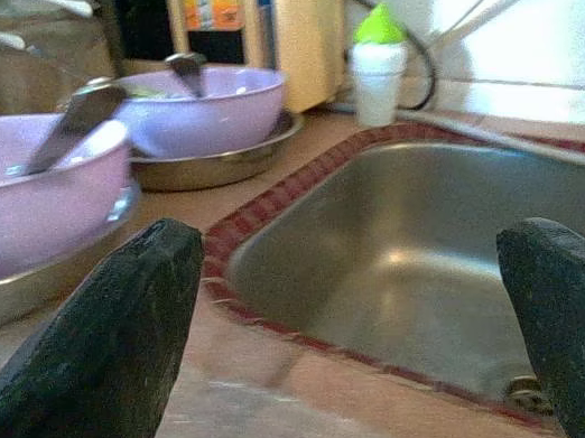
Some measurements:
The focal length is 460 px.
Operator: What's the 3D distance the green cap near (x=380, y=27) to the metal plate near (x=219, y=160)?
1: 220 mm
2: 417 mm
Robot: 1
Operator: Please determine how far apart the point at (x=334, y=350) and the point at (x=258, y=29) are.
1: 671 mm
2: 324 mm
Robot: 2
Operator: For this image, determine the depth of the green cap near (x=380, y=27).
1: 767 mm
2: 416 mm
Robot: 2
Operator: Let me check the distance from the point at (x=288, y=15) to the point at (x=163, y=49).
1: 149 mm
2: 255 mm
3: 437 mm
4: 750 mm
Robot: 1
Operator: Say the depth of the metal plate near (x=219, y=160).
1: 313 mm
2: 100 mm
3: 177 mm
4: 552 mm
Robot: 1
